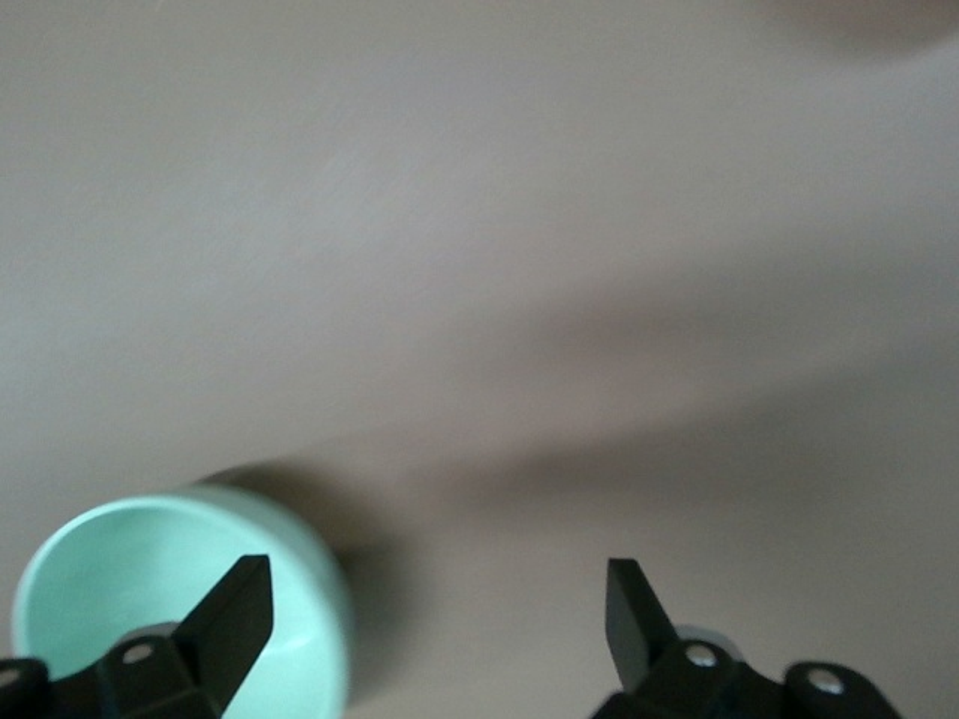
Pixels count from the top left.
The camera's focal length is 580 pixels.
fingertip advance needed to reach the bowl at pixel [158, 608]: 9.7 centimetres
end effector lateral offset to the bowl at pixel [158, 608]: 13.9 centimetres left
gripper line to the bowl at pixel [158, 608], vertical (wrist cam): 6.6 centimetres down
